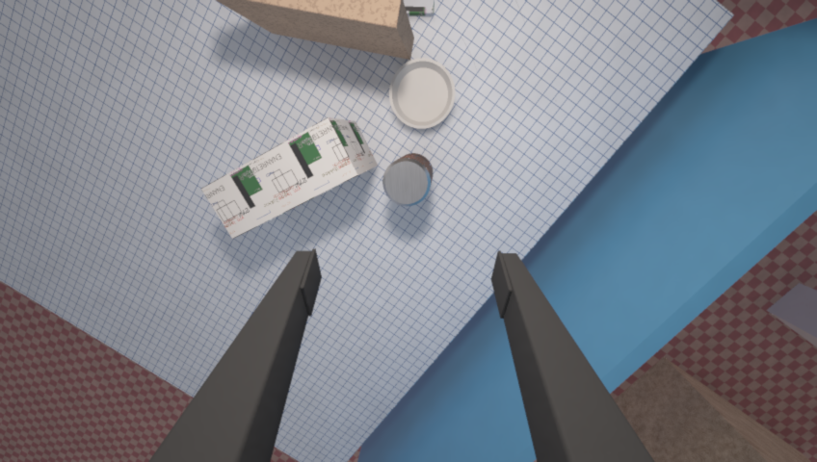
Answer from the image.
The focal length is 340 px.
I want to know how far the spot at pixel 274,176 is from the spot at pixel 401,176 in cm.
16.9

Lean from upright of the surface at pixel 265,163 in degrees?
90

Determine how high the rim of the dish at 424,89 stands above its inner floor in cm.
1.7

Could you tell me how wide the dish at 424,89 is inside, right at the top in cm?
9.2

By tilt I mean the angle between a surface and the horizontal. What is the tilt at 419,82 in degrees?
0

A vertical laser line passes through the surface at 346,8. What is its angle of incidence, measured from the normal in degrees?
0

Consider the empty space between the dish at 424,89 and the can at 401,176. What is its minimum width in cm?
3.9

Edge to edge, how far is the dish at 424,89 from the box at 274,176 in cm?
6.5

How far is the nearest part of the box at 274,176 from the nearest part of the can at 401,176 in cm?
2.9

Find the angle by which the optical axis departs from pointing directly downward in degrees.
17

